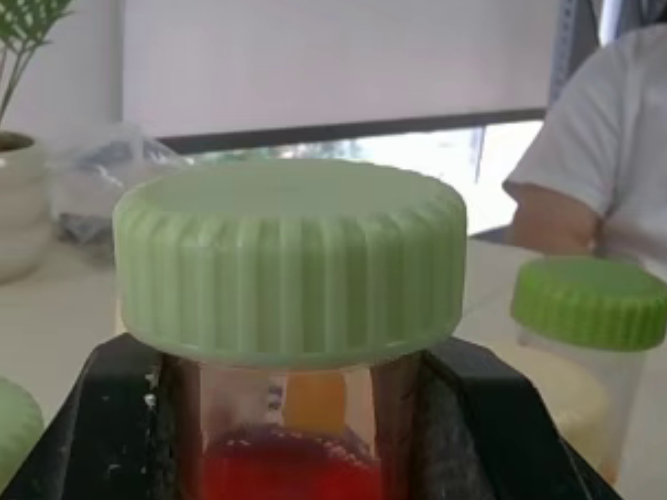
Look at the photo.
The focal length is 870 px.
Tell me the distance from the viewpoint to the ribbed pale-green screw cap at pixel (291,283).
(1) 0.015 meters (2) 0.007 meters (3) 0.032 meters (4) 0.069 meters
(4)
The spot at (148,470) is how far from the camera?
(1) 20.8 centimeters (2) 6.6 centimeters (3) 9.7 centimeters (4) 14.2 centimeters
(2)
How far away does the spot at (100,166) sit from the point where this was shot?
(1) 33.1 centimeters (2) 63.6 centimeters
(2)
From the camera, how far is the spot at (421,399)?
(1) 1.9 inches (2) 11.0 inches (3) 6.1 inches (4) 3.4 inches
(4)
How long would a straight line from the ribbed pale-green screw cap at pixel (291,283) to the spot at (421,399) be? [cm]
2.4 centimeters.
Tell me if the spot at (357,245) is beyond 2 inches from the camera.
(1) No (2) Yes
(2)
